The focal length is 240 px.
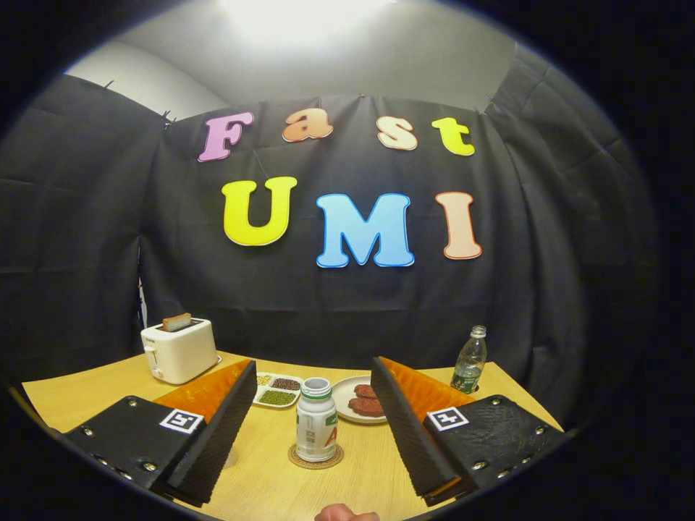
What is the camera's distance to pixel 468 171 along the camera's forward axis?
803 millimetres

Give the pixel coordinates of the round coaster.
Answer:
(316, 465)

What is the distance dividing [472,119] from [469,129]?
0.110 m

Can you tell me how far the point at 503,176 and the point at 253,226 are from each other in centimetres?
102.9

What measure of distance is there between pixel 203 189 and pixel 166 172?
26.8cm

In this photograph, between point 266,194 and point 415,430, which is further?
point 266,194

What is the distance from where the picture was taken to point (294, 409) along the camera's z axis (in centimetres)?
38.0

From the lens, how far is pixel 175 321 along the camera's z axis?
0.462m

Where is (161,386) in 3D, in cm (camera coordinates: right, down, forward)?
(-43.6, 35.0, 35.8)

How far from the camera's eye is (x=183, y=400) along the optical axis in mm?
67

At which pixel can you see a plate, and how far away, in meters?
[342, 399], 0.429 meters

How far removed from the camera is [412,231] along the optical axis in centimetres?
78.1

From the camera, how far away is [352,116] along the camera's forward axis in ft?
2.653

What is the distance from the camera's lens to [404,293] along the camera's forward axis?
2.524 feet

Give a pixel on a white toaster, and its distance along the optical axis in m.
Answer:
(179, 349), 0.411 m

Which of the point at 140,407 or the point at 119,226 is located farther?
the point at 119,226

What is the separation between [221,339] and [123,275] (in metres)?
0.523

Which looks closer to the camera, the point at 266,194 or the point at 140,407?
the point at 140,407

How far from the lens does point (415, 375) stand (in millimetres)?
113

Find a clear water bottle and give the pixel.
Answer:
(470, 360)

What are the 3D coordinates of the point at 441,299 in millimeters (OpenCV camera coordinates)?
(330, 151, 766)
